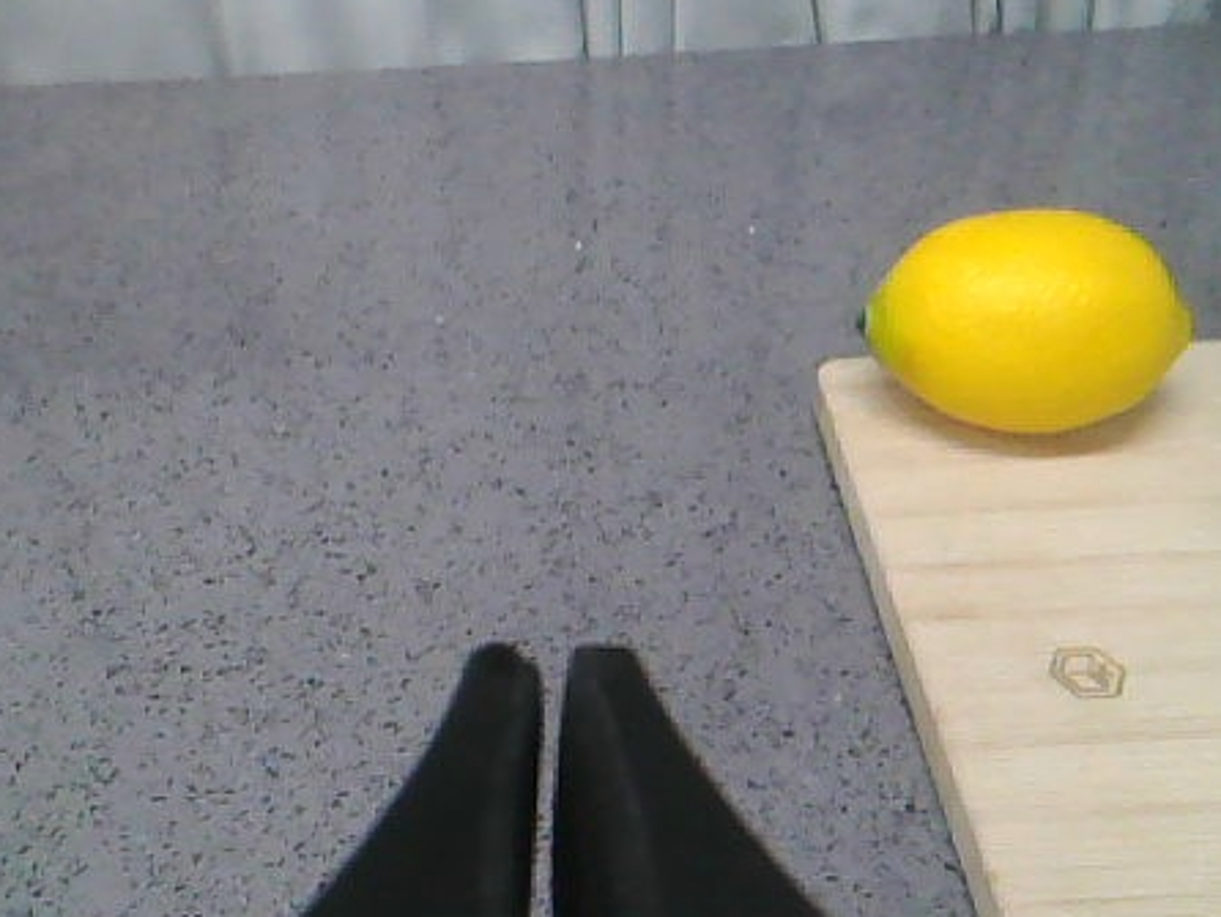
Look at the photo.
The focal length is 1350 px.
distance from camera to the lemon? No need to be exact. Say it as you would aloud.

fifteen inches

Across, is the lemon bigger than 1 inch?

yes

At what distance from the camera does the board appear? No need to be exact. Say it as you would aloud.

twelve inches

